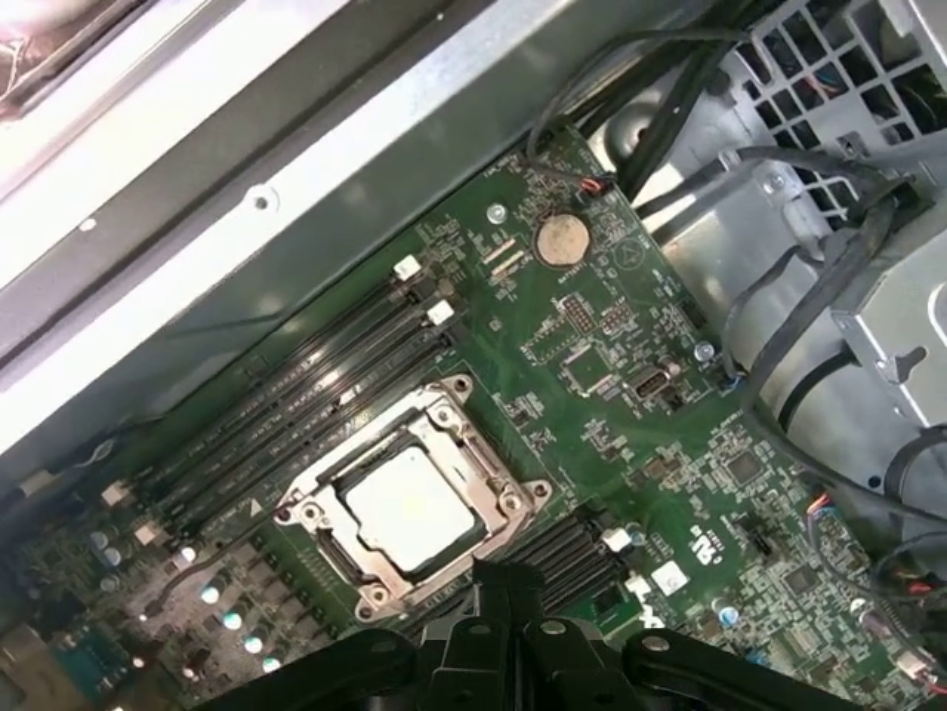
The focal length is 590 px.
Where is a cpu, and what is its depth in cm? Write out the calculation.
Location: (410, 505)
Opposite edges: (373, 470), (439, 554)
Size in the image = sqrt((439 - 373)^2 + (554 - 470)^2) = 107 px
True size ≈ 4.5 cm
Depth = focal length * true size / size in the image = 590 * 4.5 / 107 = 24.8 cm
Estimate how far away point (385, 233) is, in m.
0.225
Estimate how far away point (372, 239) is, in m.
0.219
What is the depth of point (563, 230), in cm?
22.8
